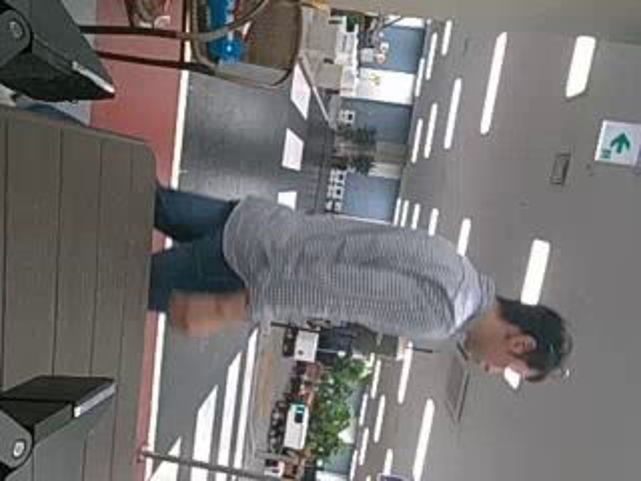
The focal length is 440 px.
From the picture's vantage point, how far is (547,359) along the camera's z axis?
107.7 centimetres

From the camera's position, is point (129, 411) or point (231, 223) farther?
point (231, 223)

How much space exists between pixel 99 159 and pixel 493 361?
1.030m

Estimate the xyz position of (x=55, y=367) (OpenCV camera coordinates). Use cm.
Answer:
(-34.7, 16.7, 55.8)

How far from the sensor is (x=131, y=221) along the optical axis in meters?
0.707

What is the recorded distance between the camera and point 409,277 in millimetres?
993

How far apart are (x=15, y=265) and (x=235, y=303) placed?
1.795 ft

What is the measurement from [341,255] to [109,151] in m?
0.561

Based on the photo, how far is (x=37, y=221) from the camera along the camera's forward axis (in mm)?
502

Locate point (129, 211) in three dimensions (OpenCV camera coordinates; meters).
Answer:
(-0.310, -0.047, 0.699)

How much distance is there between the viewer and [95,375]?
2.162 feet

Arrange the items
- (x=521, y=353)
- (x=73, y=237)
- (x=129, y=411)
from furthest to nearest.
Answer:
(x=521, y=353)
(x=129, y=411)
(x=73, y=237)

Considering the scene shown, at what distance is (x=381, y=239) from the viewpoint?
3.481ft

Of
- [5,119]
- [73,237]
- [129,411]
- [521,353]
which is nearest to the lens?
[5,119]

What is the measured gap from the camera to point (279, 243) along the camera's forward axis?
1061 millimetres

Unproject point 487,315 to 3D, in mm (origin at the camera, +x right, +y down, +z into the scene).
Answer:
(435, 196, 1133)

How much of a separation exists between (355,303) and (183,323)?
1.292 feet

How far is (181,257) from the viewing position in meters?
1.128

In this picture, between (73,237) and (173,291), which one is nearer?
(73,237)

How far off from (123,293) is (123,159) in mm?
218

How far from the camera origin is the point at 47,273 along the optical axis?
525mm

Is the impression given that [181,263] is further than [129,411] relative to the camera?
Yes

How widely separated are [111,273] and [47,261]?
0.475 ft
